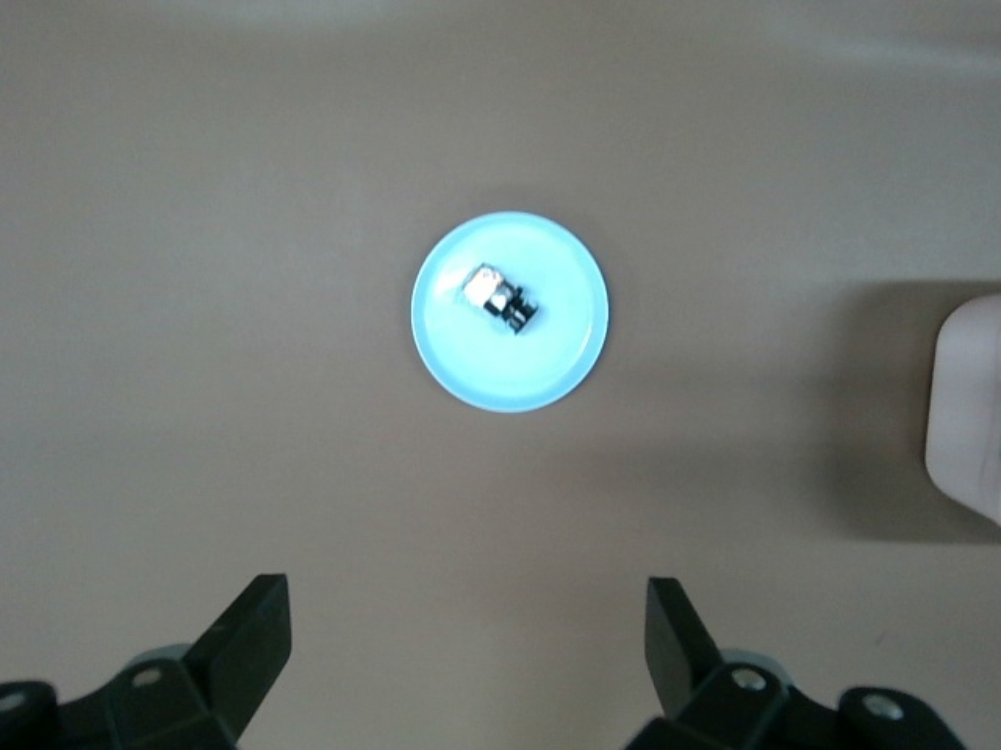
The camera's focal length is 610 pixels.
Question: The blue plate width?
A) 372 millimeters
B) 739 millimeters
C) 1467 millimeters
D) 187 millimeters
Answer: D) 187 millimeters

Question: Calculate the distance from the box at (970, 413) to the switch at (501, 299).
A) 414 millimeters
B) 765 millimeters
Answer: A) 414 millimeters

